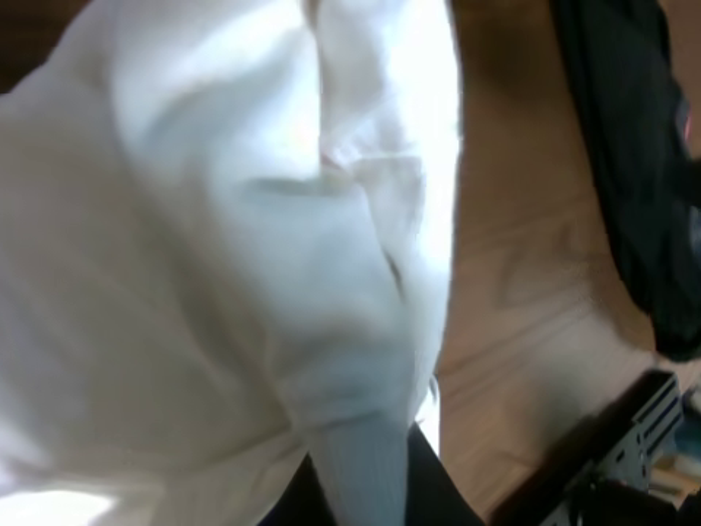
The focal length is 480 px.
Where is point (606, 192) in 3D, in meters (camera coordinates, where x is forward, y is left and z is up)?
(0.441, -0.245, 0.068)

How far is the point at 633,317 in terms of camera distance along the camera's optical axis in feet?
1.613

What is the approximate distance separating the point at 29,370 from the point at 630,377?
525mm

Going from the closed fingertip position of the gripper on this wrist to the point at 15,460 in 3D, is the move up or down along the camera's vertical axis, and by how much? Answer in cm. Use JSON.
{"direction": "down", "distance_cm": 3.5}

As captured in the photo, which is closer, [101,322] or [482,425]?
[101,322]

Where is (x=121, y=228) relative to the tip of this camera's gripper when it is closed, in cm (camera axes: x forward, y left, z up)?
(7.8, 8.5, 4.6)

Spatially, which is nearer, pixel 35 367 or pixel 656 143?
pixel 35 367

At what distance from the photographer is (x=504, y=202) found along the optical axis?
383 mm

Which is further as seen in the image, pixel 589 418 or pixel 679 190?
pixel 589 418

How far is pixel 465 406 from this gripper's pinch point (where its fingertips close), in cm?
28.7

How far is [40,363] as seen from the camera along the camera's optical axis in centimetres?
16.6

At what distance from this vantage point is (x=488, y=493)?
0.372 m

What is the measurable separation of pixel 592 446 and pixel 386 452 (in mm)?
445

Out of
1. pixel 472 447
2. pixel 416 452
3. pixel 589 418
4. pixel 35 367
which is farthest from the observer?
pixel 589 418

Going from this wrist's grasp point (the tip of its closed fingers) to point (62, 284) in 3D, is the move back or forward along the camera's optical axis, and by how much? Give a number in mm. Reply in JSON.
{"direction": "forward", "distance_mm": 72}

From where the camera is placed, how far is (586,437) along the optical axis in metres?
0.445

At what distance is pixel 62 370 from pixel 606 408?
1.563ft

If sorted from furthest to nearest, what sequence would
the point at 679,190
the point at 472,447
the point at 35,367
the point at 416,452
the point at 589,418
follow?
the point at 589,418
the point at 472,447
the point at 679,190
the point at 35,367
the point at 416,452

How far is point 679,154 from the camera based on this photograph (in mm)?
476

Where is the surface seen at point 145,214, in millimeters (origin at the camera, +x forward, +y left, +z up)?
(174, 74, 18)

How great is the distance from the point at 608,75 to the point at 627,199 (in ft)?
0.386

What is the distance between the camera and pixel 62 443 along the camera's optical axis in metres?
0.171

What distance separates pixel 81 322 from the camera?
0.559 feet

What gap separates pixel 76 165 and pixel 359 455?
0.150 metres

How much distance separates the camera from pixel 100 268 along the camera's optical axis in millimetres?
172

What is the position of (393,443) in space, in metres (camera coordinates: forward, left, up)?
(0.075, -0.007, -0.029)

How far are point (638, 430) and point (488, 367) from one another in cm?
20.5
